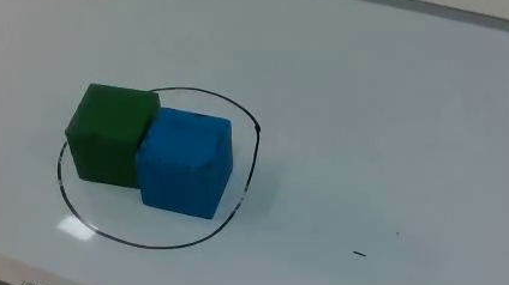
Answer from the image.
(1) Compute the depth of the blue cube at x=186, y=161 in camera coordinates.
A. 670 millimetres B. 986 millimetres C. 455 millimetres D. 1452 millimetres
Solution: C
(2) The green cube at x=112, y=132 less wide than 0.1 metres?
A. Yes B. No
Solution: A
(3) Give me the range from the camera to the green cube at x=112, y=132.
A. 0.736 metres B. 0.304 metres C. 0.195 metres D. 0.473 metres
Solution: D
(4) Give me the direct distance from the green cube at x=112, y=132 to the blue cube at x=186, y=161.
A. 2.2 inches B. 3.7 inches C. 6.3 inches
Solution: A
